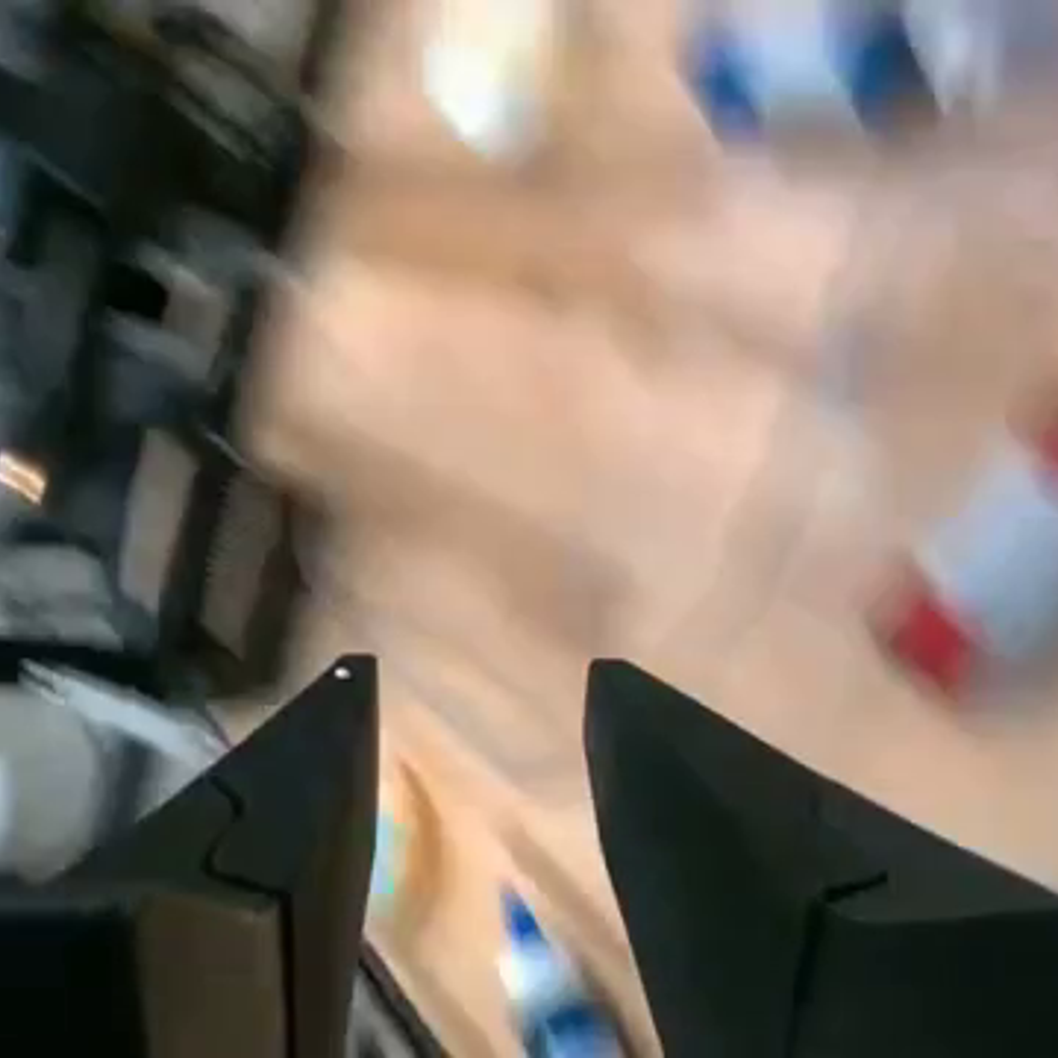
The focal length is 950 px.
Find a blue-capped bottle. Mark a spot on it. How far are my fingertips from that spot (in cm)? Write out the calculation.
Where the fingertips would meet: at (489, 695), depth ≈ 10.9 cm
Blue-capped bottle: at (527, 971), depth ≈ 34.7 cm
Forward = object depth - fingertip depth = 34.7 - 10.9 = 23.8 cm
Right of the fingertips ≈ 3.7 cm
Down from the fingertips ≈ 14.2 cm
Distance = √(forward² + right² + down²) = √(23.8² + 3.7² + 14.2²) = 28.0 cm
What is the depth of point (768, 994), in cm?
6.4
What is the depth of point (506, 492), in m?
0.437
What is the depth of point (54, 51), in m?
0.581
